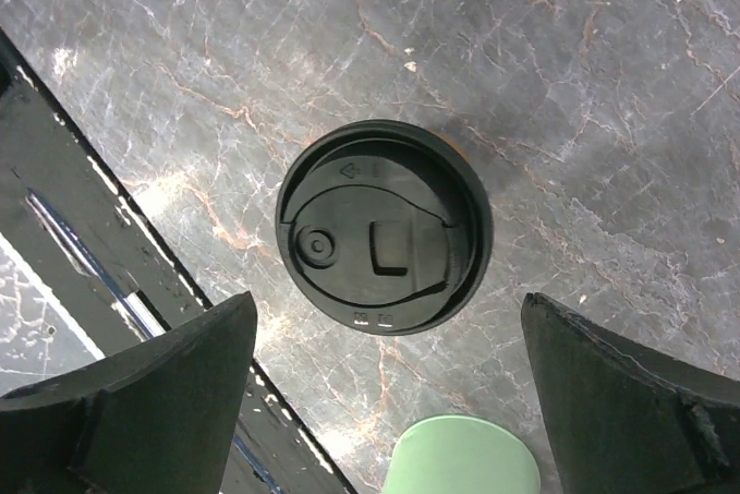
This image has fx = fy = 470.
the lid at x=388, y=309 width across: 3 inches
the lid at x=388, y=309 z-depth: 7 inches
